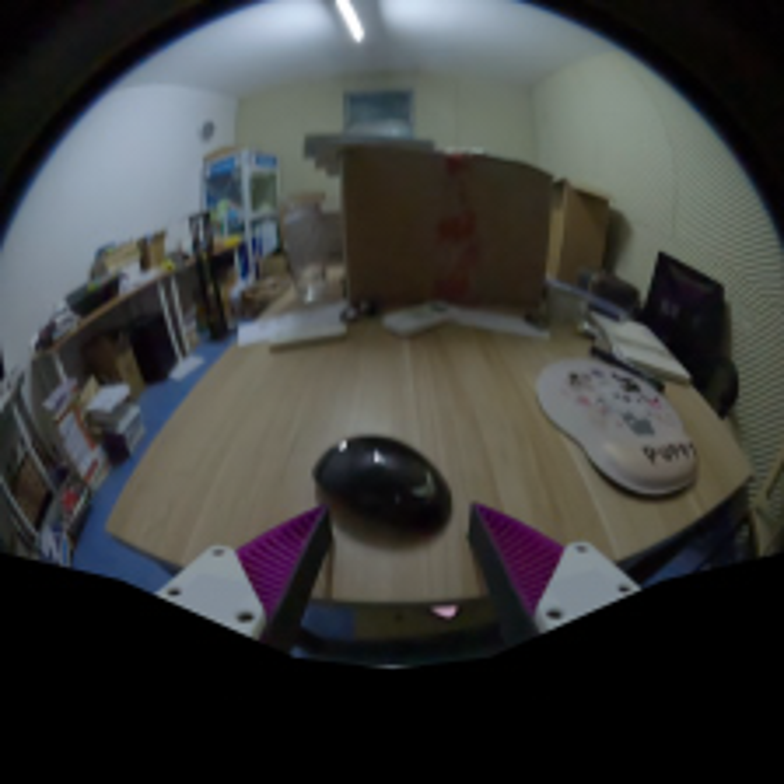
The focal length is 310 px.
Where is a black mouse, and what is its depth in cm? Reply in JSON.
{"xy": [376, 477], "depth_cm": 20.1}
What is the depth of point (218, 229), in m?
2.640
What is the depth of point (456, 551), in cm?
18.0
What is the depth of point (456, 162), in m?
0.429
